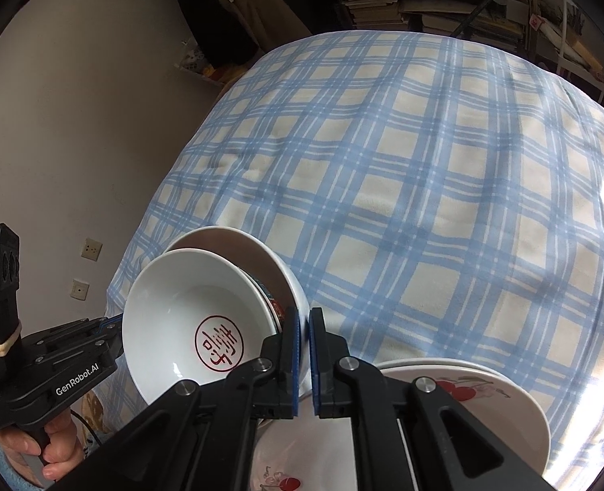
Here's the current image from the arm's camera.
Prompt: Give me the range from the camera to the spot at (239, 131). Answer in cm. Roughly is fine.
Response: 26cm.

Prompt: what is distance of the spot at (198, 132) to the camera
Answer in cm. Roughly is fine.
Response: 35cm.

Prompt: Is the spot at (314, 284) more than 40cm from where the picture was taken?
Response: No.

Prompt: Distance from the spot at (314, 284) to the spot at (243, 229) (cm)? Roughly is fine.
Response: 7cm.

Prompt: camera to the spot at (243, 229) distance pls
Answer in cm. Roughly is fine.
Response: 19cm.

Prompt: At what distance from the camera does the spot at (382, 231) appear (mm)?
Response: 154mm.

